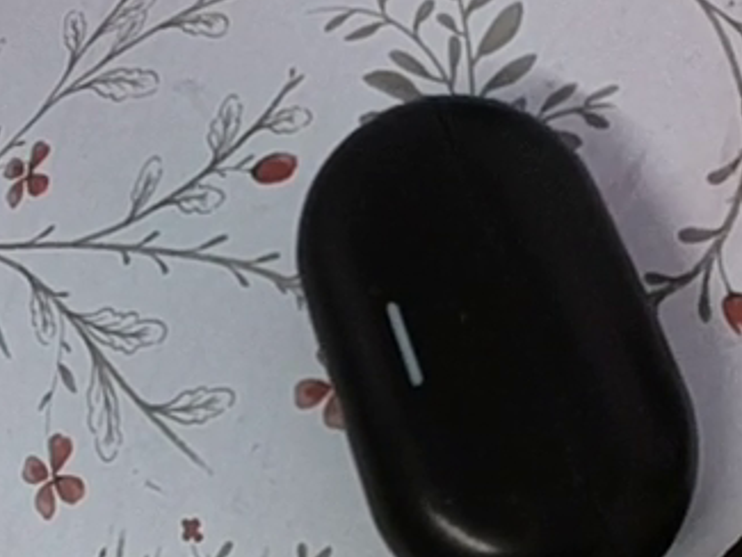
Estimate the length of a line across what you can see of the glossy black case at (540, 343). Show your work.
Actual size: about 3.7 cm
Opposite edges: (343, 409), (650, 307)
Apparent size = sqrt((650 - 343)^2 + (409 - 307)^2) = 324 px
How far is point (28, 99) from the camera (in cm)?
14.9
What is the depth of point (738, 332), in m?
0.09
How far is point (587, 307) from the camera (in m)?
0.08
